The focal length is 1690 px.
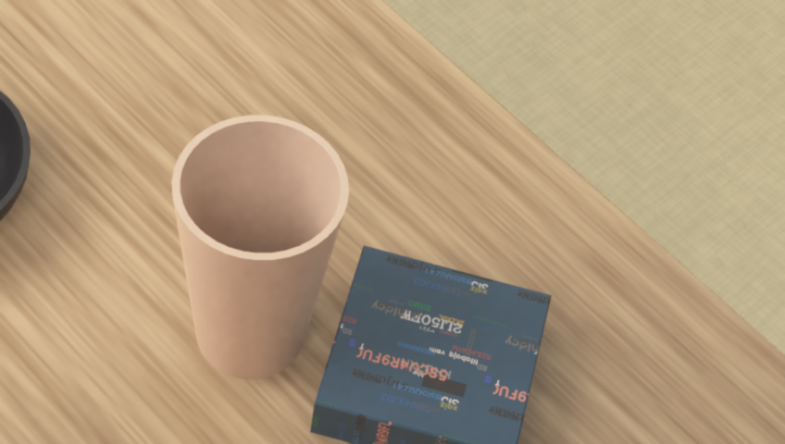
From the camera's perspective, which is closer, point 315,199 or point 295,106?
point 315,199

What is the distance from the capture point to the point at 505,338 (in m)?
0.706

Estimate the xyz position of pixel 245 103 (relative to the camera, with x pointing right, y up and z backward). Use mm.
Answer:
(-69, 56, -794)

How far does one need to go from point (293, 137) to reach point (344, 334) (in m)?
0.093

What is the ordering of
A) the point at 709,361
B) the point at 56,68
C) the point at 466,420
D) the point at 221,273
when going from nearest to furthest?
1. the point at 221,273
2. the point at 466,420
3. the point at 709,361
4. the point at 56,68

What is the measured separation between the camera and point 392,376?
69.0 centimetres

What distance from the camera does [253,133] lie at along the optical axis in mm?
656

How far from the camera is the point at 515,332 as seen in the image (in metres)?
0.708

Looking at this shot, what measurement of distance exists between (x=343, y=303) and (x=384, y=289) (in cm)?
3.2

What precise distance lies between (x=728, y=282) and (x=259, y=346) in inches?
45.04

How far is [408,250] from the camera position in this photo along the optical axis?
75.8cm

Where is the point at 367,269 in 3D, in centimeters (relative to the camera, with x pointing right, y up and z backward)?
(-1.1, -2.0, -71.8)

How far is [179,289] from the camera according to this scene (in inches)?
28.89

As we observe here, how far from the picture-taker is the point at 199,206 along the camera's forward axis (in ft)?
2.197

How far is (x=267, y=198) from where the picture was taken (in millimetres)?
687

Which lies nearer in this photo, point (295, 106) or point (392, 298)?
point (392, 298)

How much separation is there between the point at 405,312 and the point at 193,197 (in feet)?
0.352
